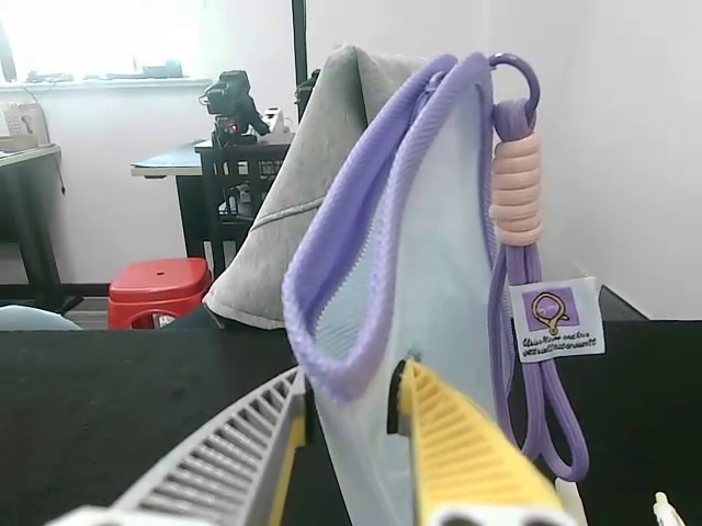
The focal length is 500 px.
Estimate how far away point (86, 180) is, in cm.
217.6
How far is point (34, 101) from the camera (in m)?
2.07
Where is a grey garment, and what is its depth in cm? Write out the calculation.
Location: (357, 82)
Edges: (237, 320), (377, 55)
Span in pixels = √((377 - 237)² + (320 - 55)²) = 300 px
Actual span ≈ 27.1 cm
Distance from the camera = focal length · actual span / span in pixels = 500 · 27.1 / 300 = 45.2 cm
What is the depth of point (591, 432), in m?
0.32
